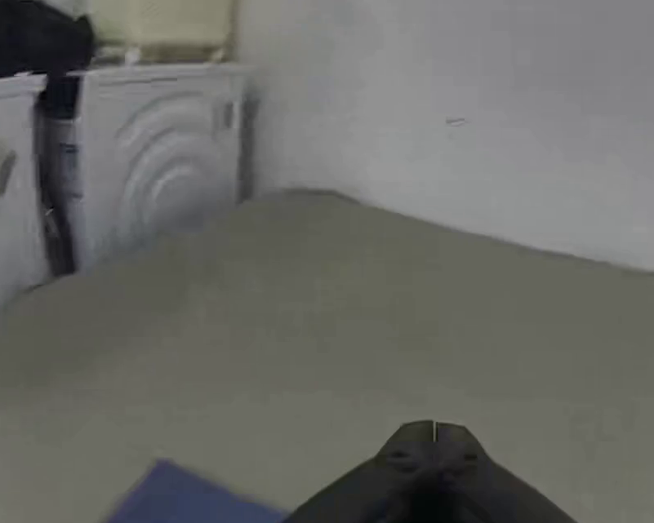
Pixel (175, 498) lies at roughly 0.39 m from the camera.
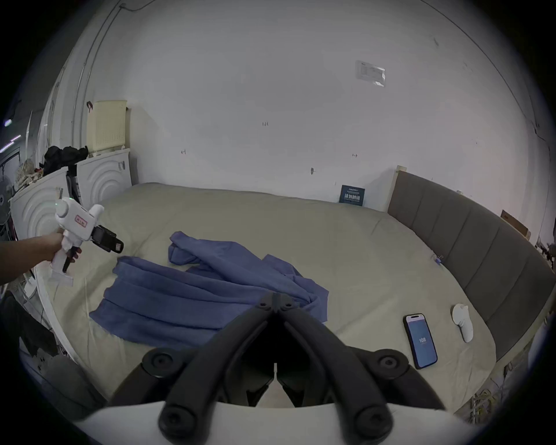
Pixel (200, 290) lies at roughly 0.32 m from the camera.
